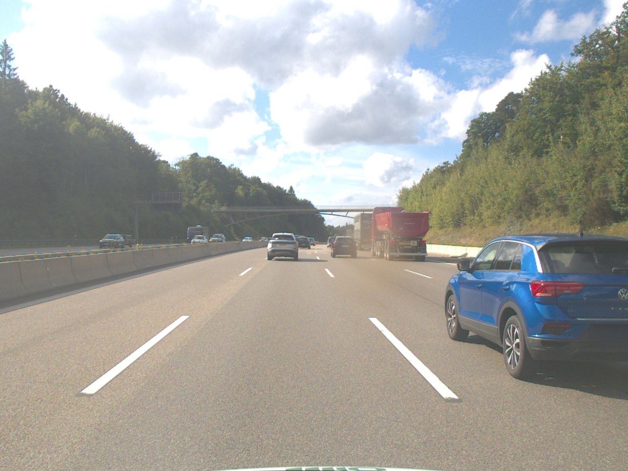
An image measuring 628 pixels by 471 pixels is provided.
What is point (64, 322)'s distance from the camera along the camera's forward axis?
10828mm

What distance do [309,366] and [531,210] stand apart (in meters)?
49.1

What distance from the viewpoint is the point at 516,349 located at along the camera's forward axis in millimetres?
7119

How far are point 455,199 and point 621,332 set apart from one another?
248ft

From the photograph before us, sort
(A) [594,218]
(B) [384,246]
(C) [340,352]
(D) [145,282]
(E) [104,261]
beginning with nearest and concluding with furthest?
(C) [340,352] < (D) [145,282] < (E) [104,261] < (A) [594,218] < (B) [384,246]

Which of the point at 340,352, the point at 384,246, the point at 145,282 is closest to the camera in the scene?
the point at 340,352

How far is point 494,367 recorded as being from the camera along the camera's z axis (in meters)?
7.61

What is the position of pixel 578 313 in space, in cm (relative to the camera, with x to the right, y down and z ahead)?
(231, 64, 558)

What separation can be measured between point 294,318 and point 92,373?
5.30m

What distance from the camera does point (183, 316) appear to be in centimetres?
1169

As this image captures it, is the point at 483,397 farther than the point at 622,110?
No

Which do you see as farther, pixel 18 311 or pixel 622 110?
pixel 622 110

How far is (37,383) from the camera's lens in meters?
6.51

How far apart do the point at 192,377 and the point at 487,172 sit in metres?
65.8

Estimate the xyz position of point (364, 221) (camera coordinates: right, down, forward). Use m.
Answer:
(5.41, -1.41, 68.67)

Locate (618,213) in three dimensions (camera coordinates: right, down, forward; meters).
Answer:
(17.93, -1.25, 37.61)

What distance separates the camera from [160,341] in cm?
907

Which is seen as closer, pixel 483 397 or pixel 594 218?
pixel 483 397

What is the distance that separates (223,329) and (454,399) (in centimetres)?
501

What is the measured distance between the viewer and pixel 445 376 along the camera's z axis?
699 cm

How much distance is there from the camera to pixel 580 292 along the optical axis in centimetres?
571

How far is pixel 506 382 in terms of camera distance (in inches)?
270

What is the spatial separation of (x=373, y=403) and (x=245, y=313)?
22.2 ft
